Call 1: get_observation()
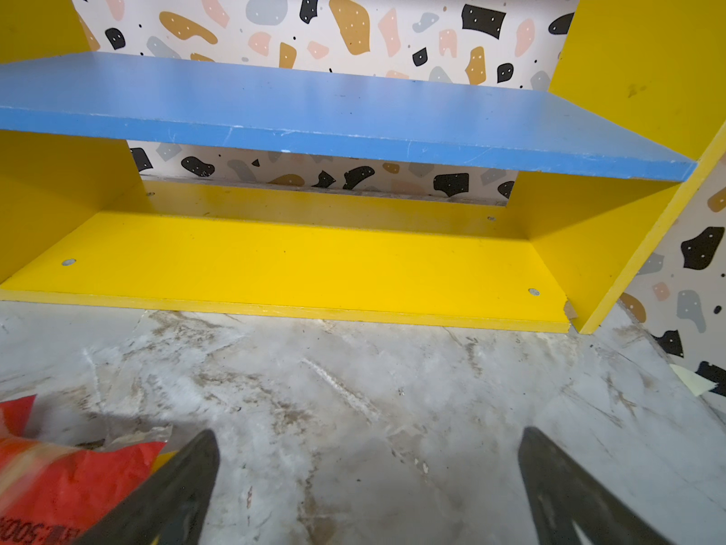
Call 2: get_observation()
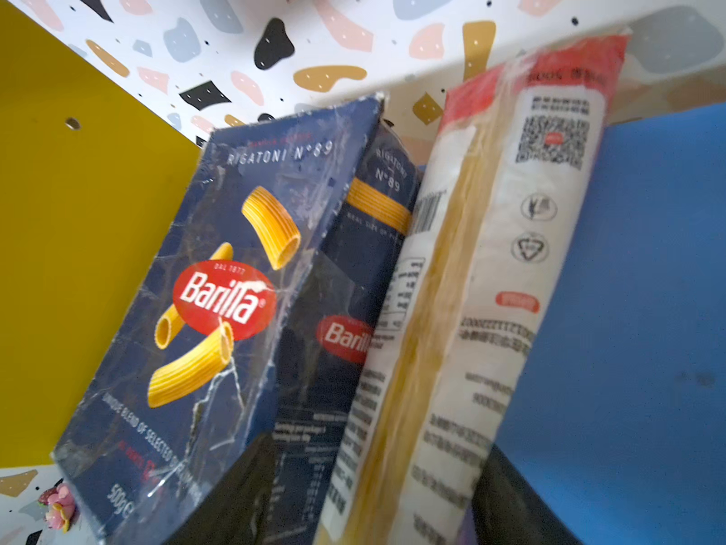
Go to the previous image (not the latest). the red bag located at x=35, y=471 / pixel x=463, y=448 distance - 20.6 centimeters
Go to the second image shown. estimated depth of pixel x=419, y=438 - 9.7 centimeters
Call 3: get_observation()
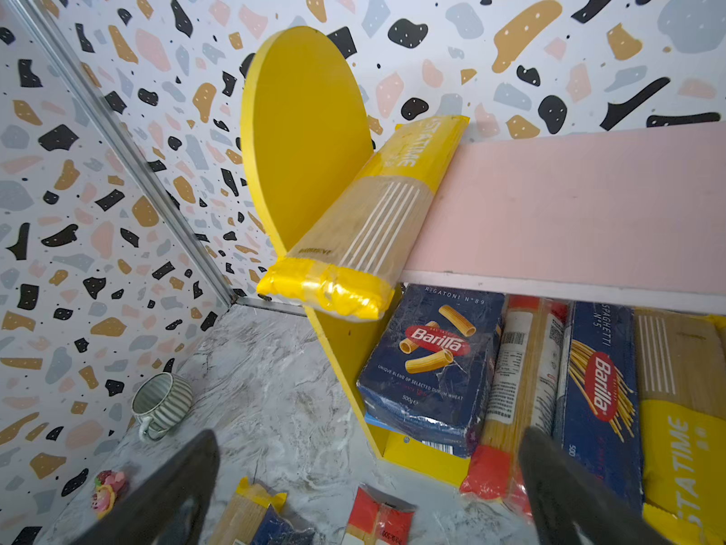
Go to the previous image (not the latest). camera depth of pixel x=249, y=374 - 11.9 centimeters
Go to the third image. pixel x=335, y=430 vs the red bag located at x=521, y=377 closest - the red bag located at x=521, y=377
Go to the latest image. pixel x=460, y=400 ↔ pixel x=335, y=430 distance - 31.1 centimeters
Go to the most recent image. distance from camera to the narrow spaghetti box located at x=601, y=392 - 32.8 centimeters
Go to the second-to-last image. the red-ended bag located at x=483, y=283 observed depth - 10.3 centimeters
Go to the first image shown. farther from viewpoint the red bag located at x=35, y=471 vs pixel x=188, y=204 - pixel x=188, y=204
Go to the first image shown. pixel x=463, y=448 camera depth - 18.9 centimeters
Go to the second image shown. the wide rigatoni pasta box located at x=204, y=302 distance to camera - 15.5 centimeters
